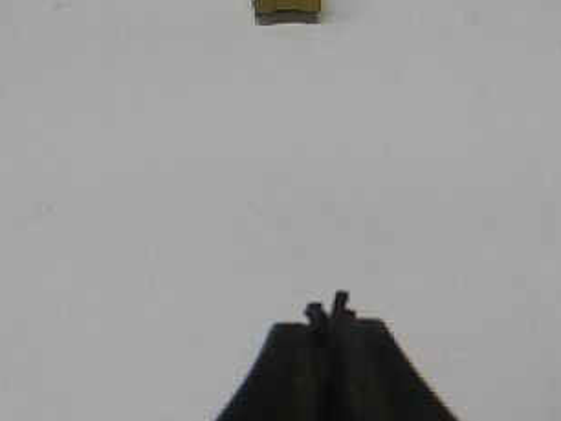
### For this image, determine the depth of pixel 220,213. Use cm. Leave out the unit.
38.8

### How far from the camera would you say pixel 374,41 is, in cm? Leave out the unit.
45.2

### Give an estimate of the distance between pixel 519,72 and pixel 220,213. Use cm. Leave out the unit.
17.0

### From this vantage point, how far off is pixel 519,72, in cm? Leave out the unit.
44.3

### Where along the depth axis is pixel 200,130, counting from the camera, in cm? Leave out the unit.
41.4

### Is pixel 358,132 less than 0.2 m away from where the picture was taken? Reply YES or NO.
NO

